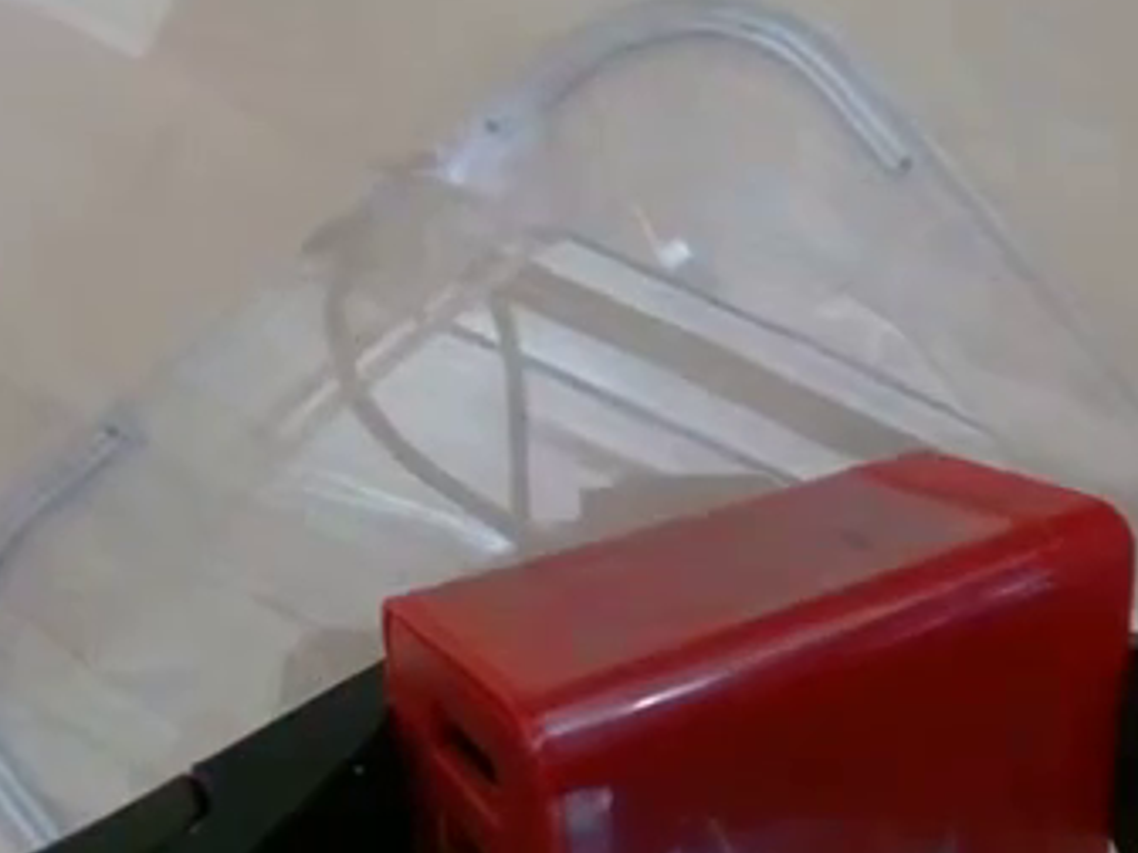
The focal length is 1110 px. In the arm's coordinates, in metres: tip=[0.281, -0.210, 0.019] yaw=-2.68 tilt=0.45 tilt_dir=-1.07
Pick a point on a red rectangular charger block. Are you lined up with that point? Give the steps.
Red rectangular charger block: pixel (763, 780)
Spot straight below the gripper: (783, 682)
Error right in the image: about -0.004 m
Error up in the image: about -0.004 m
Image right, in the arm's axes = (cos(yaw), sin(yaw)) = (cos(-2.68), sin(-2.68)) = (-0.895, -0.445)
Image up, in the arm's axes = (-sin(yaw), cos(yaw)) = (0.445, -0.895)
Move = error right * image right + error up * image up = -0.004 * (-0.895, -0.445) + (-0.004) * (0.445, -0.895) = (0.002, 0.005) m
Target = tip + move = (0.281, -0.210) + (0.002, 0.005) = (0.283, -0.205) m
Length of the move = sqrt(0.002^2 + 0.005^2) = 0.005 m
Lined up (within 0.02 m)? 0.005 < 0.02, so yes
